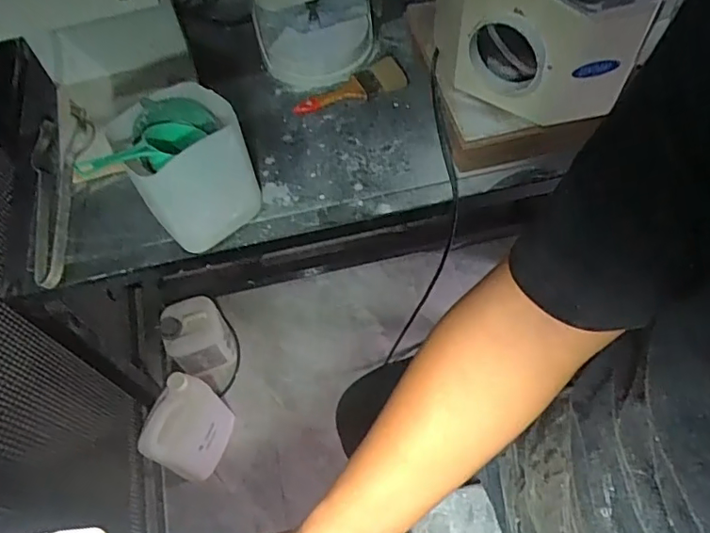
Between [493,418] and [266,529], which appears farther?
[266,529]

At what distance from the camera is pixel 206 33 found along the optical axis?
99.0 cm

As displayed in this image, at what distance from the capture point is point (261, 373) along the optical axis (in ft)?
4.763

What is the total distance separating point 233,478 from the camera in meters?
1.343

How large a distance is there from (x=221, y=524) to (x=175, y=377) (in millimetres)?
391

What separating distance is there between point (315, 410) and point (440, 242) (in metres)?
0.543

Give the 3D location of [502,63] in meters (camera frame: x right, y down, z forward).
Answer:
(0.211, -0.290, 0.788)

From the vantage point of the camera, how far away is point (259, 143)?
0.884 metres

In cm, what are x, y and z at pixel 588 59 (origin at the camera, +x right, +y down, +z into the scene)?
(29.6, -26.1, 69.7)

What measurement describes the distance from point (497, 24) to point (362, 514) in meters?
0.586

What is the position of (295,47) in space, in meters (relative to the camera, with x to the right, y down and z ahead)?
(-0.104, -0.379, 0.954)

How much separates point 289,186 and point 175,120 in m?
0.195

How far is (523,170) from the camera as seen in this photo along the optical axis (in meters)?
0.845

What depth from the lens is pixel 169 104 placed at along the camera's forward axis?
0.733 metres

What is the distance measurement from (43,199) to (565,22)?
2.522ft

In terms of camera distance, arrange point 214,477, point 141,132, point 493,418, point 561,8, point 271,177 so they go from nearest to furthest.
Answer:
1. point 493,418
2. point 561,8
3. point 141,132
4. point 271,177
5. point 214,477

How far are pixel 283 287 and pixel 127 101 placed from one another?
2.259 feet

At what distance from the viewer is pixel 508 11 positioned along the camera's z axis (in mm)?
675

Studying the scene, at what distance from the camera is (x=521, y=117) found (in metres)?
0.787

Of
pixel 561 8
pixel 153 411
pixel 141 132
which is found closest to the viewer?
pixel 561 8

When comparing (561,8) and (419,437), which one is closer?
(419,437)

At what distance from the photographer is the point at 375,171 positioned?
0.860 metres
